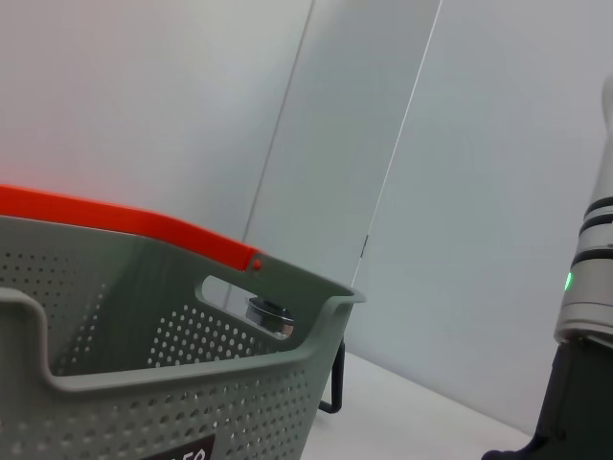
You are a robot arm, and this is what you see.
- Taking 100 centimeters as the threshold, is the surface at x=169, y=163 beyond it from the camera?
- no
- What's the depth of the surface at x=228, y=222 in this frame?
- From the lens, the surface at x=228, y=222 is about 70.1 centimeters away.
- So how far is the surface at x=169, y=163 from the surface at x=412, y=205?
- A string stretched from the surface at x=169, y=163 to the surface at x=412, y=205 would measure 55.1 centimeters.
